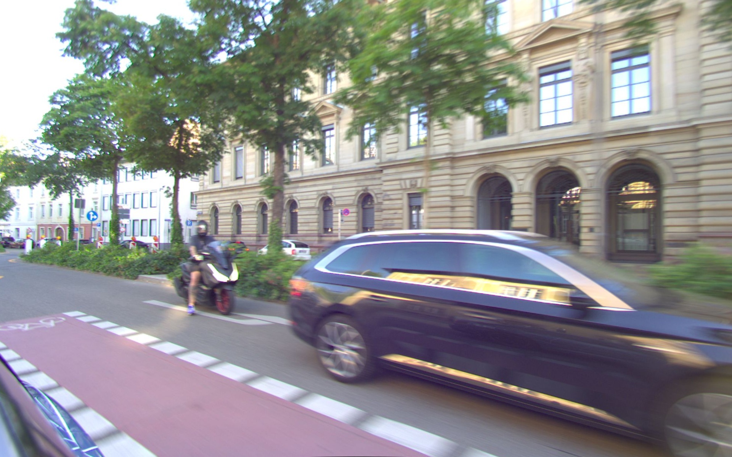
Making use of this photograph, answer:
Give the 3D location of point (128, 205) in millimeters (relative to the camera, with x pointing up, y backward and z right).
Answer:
(2405, -43255, -26407)

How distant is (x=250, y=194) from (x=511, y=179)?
2010 cm

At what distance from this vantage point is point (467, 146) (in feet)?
63.4

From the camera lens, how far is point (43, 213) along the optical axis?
60395mm

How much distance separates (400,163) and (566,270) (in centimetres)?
1874

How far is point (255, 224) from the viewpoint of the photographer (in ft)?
101

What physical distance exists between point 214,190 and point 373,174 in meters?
17.3

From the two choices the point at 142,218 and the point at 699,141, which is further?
the point at 142,218

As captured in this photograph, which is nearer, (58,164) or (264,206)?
(58,164)

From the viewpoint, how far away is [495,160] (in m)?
18.3

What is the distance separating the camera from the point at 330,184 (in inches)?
1015

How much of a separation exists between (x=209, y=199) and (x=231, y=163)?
4291mm

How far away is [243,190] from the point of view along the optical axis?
31.7 m

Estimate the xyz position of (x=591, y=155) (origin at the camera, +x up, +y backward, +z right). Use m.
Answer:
(2.91, -15.83, 9.61)

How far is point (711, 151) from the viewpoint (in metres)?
13.4

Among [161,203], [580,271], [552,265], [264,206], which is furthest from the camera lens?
[161,203]

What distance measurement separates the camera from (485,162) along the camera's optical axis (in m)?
18.6

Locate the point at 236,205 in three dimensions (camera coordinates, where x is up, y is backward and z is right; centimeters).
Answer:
(184, -3235, -1055)

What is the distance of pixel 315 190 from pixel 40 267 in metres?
15.3

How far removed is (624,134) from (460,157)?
684 cm

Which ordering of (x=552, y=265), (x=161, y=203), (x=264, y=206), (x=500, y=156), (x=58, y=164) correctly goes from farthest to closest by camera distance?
1. (x=161, y=203)
2. (x=264, y=206)
3. (x=58, y=164)
4. (x=500, y=156)
5. (x=552, y=265)

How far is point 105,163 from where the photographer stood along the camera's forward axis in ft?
74.0

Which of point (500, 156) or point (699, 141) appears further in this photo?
point (500, 156)
